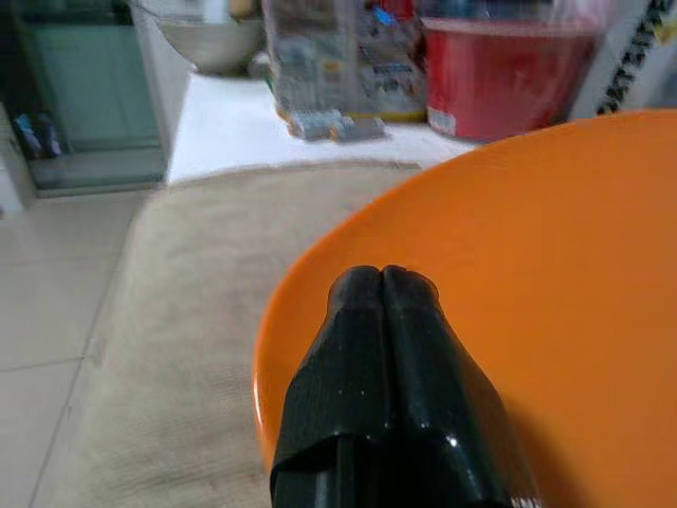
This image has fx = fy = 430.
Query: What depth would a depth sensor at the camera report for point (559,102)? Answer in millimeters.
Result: around 331 mm
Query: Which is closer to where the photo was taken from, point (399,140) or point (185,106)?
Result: point (399,140)
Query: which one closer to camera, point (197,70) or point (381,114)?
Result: point (381,114)
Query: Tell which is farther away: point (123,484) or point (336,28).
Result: point (336,28)
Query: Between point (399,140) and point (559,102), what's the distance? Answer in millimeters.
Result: around 126 mm
